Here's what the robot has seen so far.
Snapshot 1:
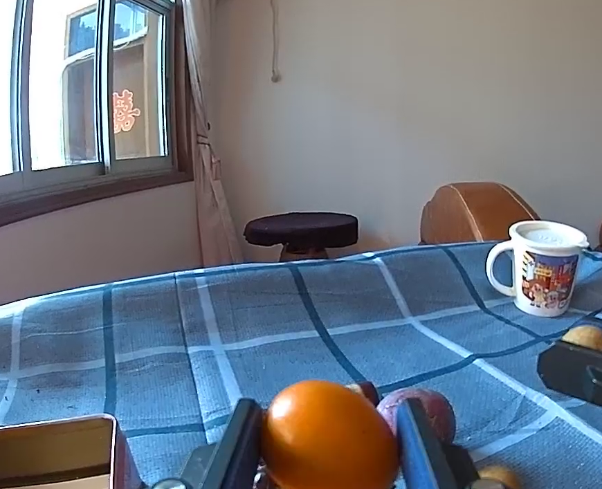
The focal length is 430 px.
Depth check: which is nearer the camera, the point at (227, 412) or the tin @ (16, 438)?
the tin @ (16, 438)
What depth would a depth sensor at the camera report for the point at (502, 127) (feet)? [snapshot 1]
7.5 feet
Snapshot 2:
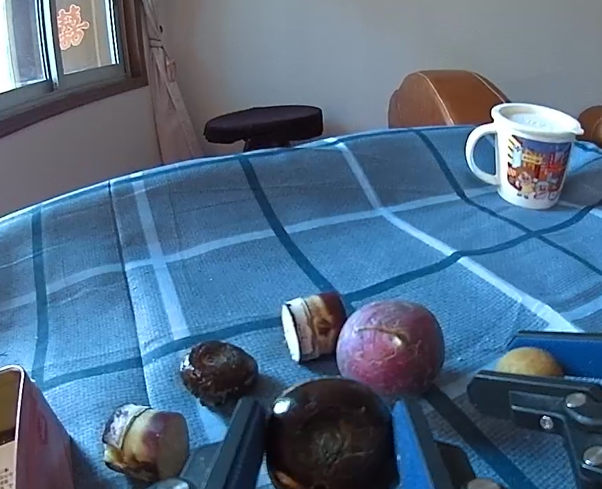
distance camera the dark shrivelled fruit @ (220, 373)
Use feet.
0.6 feet
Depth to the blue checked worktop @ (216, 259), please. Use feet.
1.1 feet
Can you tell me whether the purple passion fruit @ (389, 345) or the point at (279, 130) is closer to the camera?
the purple passion fruit @ (389, 345)
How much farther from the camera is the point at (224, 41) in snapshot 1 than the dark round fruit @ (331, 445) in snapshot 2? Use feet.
7.9 feet
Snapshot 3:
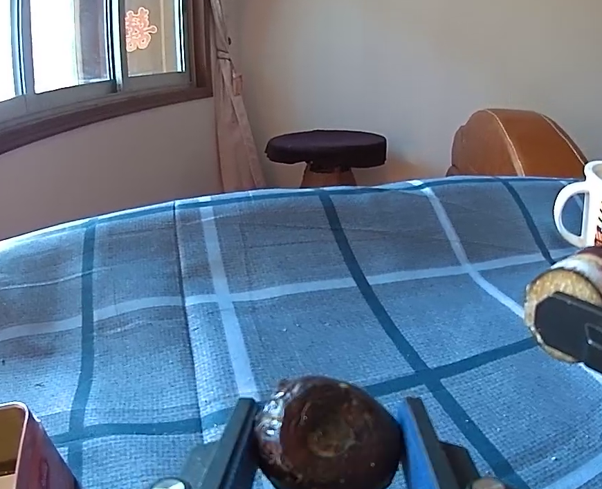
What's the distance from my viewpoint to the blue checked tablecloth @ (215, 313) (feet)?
0.9 feet
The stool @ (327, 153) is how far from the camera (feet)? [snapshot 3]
6.4 feet
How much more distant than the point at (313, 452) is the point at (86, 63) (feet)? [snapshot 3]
4.4 feet
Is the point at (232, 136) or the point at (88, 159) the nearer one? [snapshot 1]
the point at (88, 159)
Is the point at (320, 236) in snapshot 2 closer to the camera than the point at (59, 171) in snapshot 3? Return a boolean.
true
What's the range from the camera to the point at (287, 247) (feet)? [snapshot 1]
7.3 feet
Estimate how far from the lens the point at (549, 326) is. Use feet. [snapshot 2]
0.7 feet
